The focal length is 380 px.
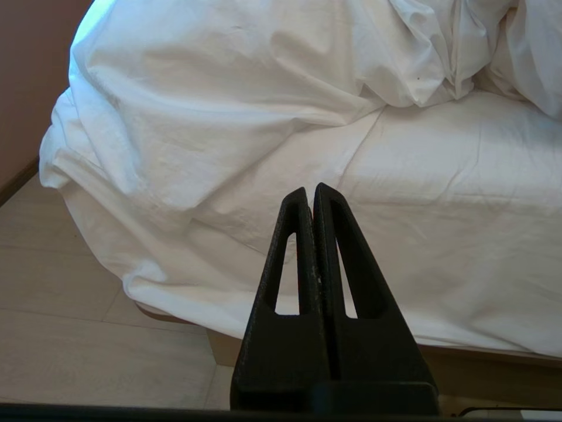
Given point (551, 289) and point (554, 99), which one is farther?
point (551, 289)

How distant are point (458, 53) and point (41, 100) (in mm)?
1474

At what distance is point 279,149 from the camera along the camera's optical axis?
41.0cm

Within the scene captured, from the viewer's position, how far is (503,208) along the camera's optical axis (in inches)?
15.37

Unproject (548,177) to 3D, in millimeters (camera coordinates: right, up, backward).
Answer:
(263, 33, -378)

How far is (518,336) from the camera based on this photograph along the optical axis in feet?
1.519

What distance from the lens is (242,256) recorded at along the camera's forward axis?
49.3 cm

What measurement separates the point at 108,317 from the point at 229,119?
2.376 feet

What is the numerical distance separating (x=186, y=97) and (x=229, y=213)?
0.433 ft

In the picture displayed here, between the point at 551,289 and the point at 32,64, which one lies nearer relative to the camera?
the point at 551,289

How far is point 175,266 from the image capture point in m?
0.513

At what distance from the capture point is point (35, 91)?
1.363 m

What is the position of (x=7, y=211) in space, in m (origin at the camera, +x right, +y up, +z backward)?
(-0.882, -0.001, -1.220)

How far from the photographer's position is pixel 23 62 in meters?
1.303

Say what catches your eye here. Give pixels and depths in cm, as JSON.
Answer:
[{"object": "bare sheet", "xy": [487, 205], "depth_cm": 39.2}, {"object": "duvet", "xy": [229, 75], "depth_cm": 39.1}]

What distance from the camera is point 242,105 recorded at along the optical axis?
0.397 metres

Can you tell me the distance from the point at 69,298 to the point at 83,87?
673 millimetres

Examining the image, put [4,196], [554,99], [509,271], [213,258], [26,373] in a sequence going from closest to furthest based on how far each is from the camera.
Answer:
[554,99], [509,271], [213,258], [26,373], [4,196]
